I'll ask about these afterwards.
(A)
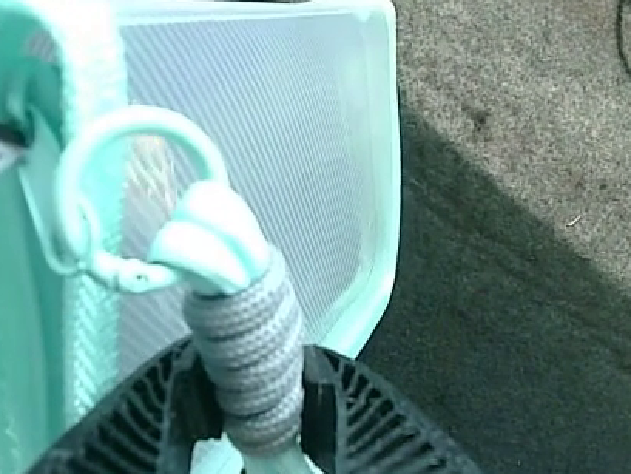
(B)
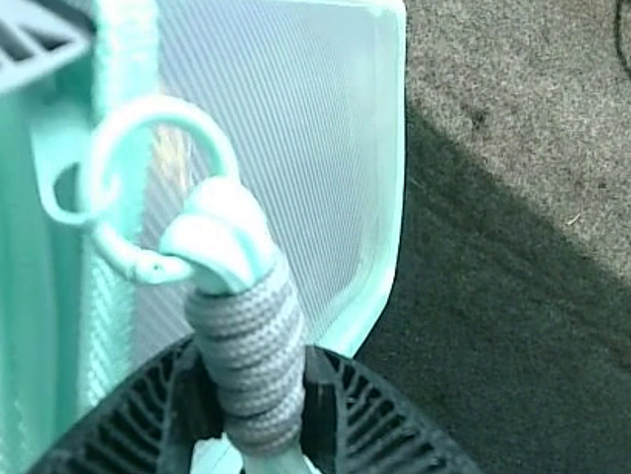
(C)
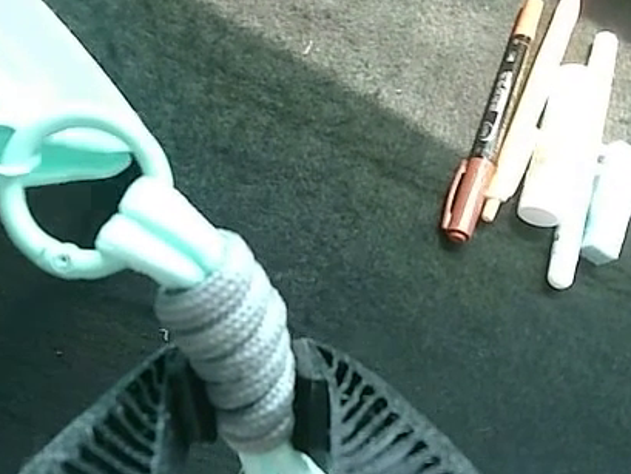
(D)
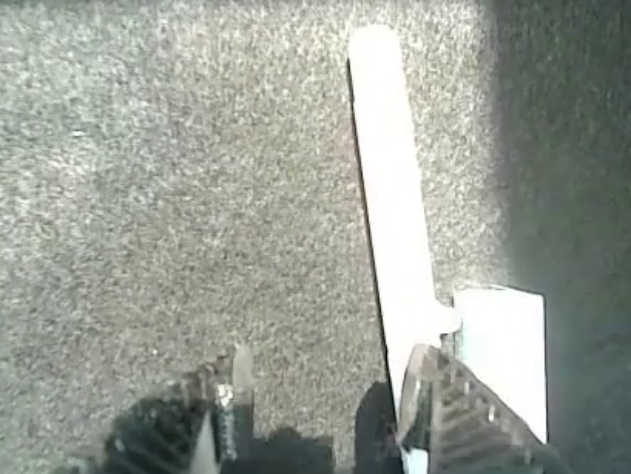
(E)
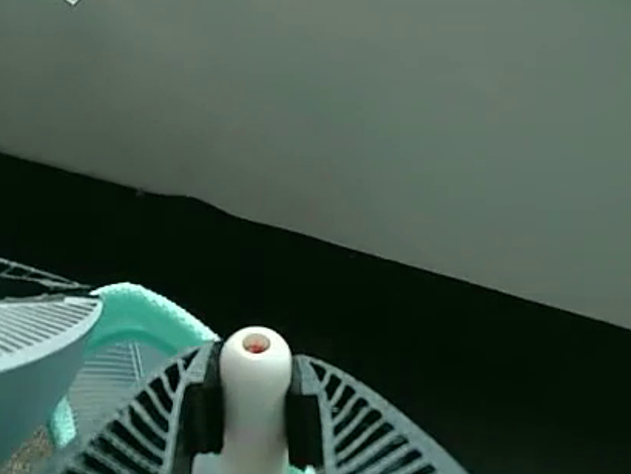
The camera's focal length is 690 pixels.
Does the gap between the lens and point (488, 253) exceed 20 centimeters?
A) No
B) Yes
B
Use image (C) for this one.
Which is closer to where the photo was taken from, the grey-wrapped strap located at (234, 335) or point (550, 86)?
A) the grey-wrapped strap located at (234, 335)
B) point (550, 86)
A
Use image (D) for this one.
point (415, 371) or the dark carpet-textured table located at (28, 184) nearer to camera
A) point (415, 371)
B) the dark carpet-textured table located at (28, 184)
A
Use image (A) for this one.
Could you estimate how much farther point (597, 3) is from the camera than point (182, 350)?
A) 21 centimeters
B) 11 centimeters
A
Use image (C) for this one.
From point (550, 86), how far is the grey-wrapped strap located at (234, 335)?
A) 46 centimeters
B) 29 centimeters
B
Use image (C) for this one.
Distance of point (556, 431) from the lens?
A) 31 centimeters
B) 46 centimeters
A
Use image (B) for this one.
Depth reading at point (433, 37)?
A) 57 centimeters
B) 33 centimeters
B
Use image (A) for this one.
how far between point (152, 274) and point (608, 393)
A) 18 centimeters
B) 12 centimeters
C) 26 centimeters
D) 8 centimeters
C
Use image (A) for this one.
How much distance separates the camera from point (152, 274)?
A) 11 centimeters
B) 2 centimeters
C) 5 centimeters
A
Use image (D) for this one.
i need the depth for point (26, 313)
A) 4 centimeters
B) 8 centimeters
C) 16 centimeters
C
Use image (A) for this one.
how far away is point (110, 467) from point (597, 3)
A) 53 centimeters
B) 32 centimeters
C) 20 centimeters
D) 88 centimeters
B
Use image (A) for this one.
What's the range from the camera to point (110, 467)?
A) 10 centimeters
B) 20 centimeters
A
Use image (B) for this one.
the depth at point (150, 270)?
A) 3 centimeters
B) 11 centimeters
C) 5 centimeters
B
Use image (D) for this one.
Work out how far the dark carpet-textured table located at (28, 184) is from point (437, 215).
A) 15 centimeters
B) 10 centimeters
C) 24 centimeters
B
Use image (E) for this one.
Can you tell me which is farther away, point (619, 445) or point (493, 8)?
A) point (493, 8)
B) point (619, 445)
B
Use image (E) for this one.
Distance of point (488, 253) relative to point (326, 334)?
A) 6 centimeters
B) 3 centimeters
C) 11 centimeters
C
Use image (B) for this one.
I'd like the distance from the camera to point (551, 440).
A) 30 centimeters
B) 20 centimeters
A
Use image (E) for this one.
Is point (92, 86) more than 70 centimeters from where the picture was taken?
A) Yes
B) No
B
